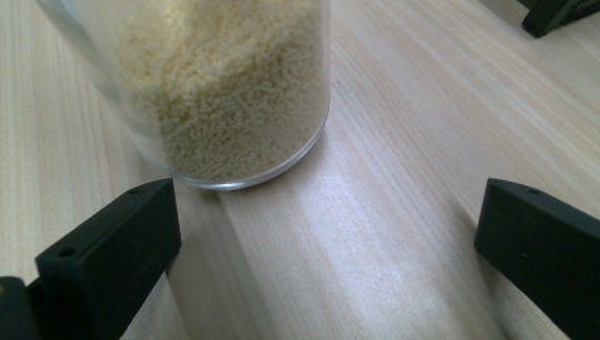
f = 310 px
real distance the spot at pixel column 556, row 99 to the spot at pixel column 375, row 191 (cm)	5.7
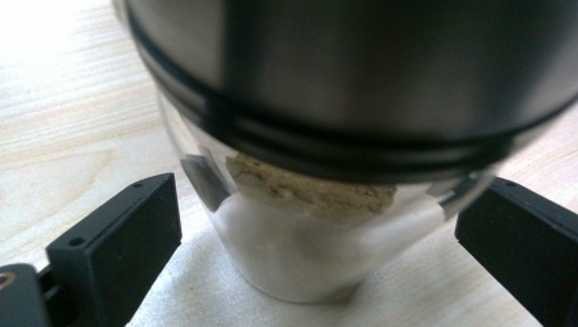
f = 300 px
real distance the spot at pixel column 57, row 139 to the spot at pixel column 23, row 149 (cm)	0.7
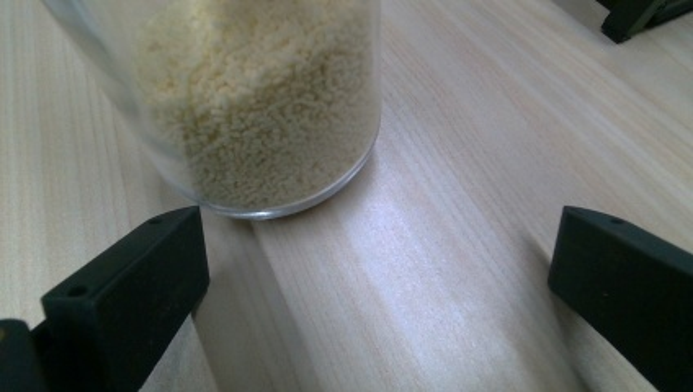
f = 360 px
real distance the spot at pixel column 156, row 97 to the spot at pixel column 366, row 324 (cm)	4.9
